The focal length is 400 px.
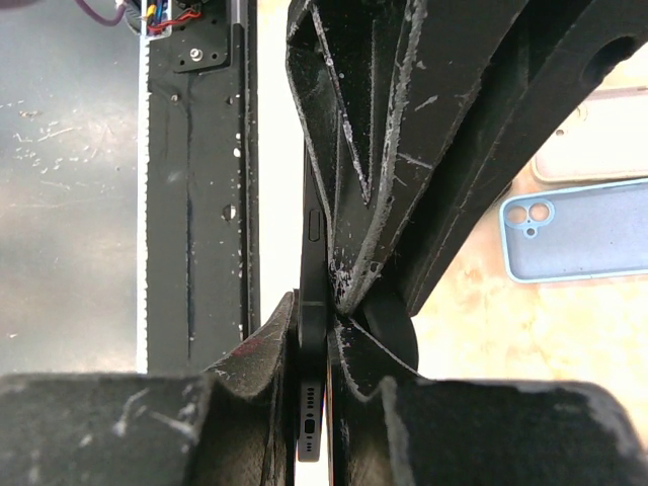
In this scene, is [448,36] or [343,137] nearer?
[448,36]

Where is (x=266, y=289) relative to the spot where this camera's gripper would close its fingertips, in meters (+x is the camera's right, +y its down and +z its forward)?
(-0.055, 0.024, 0.260)

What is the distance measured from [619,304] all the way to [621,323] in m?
0.016

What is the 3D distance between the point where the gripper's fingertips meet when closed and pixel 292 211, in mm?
265

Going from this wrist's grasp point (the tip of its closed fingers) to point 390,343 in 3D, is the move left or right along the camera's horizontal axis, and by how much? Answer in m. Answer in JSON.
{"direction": "right", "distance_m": 0.021}

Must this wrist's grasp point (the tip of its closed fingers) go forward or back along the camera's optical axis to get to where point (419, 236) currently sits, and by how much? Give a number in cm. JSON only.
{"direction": "back", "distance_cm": 5.1}

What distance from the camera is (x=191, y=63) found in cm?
43.7

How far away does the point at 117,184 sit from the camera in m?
0.459

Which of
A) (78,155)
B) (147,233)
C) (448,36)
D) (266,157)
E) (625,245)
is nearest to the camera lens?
(448,36)

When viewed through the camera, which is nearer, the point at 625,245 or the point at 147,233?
the point at 625,245

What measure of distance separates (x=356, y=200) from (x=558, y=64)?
0.165ft

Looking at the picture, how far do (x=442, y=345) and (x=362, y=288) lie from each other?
0.284 metres

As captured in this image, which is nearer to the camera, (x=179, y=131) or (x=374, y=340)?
(x=374, y=340)

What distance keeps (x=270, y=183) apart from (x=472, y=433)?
398 mm

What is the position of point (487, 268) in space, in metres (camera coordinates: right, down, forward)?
(0.146, 0.020, 0.353)

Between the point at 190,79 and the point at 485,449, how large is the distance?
486 mm

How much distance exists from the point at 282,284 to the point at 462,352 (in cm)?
18.2

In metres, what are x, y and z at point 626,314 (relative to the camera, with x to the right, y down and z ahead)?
(0.248, 0.056, 0.322)

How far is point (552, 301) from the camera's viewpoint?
33.7cm

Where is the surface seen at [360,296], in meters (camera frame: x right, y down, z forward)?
(0.010, 0.013, 0.107)

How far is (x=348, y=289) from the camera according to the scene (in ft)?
0.346

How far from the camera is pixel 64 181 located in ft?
1.575

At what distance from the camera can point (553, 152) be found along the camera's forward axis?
1.118 ft

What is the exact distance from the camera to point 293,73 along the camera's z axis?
4.39 inches

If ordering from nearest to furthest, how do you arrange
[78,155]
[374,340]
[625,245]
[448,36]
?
[448,36], [374,340], [625,245], [78,155]

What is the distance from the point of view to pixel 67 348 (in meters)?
0.465

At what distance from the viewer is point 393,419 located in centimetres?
3.2
